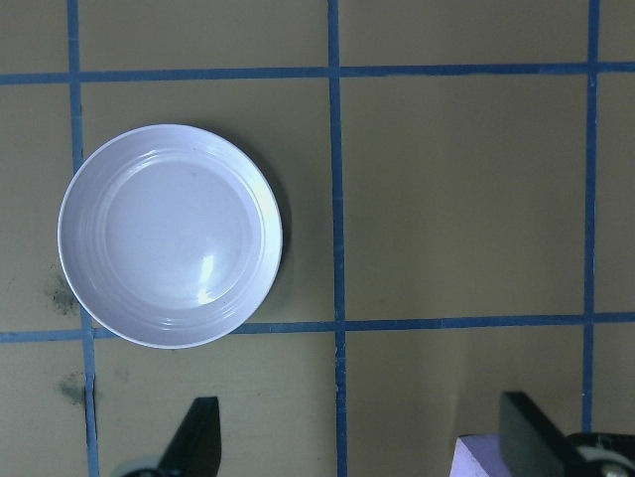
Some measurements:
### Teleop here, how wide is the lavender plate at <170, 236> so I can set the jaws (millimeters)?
199

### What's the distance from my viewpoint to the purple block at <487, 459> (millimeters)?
401

